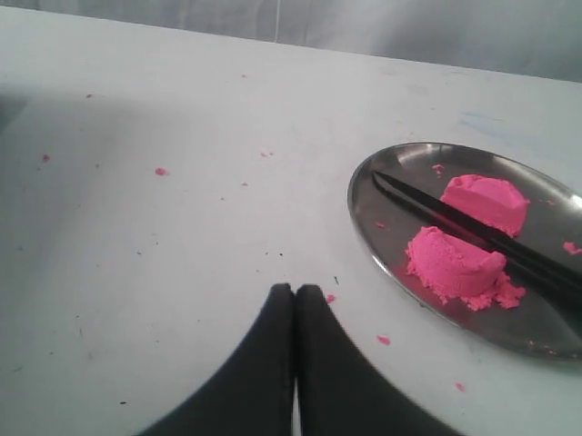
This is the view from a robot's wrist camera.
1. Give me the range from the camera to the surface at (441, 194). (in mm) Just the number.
446
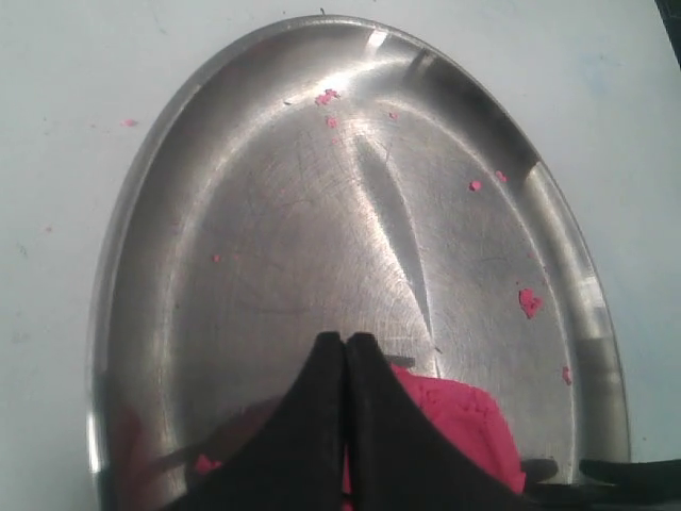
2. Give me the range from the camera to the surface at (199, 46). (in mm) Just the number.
180
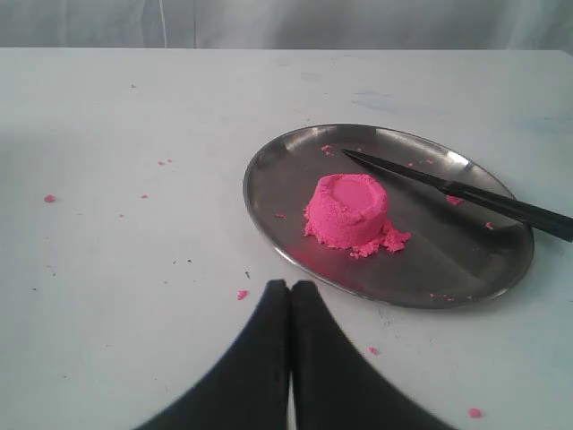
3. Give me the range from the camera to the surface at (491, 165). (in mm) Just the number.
540
